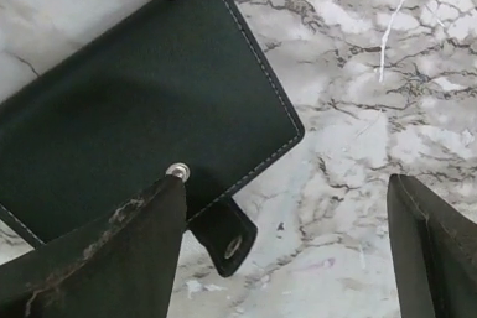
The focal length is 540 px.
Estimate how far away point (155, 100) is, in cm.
18.6
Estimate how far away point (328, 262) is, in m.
0.271
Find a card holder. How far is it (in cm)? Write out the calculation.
Position in the image: (165, 100)
Edges: (32, 243), (276, 78)
Size in pixels = √((276 - 32)² + (243 - 78)²) = 295 px
True size ≈ 10.3 cm
Distance from the camera = focal length · true size / size in pixels = 540 · 10.3 / 295 = 18.9 cm
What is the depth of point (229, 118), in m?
0.201
